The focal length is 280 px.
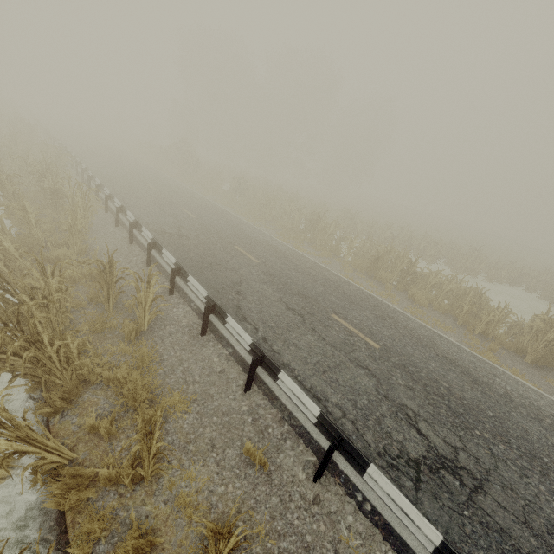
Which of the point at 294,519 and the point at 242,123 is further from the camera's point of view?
the point at 242,123

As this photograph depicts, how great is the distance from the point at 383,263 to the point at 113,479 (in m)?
13.8

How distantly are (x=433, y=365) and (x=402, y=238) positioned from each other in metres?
17.0

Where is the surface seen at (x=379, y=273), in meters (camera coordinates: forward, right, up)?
(13.97, 5.17, 0.15)

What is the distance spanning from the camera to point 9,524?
369 centimetres

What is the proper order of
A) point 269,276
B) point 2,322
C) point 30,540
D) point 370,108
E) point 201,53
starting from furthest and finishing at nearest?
point 370,108, point 201,53, point 269,276, point 2,322, point 30,540

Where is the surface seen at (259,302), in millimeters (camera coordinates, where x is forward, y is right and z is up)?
(8719, -559, -804)

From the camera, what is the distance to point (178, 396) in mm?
5223

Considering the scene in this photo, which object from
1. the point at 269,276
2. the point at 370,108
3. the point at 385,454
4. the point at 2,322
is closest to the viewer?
the point at 2,322

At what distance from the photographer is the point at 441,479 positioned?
4812 millimetres

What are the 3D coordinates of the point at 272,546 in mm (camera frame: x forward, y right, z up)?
(3621, -62, -3525)

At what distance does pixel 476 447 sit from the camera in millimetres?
5559

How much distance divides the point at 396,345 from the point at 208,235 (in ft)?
30.7

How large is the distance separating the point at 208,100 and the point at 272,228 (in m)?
32.7

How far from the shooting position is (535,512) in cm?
463

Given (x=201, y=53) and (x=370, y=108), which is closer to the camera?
(x=201, y=53)

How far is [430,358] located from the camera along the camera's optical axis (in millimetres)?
8148

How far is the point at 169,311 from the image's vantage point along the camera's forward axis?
24.9 feet

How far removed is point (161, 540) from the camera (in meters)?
3.38

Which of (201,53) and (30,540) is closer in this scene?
(30,540)

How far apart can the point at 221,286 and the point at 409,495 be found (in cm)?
692

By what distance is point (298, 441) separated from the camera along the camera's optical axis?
500 cm
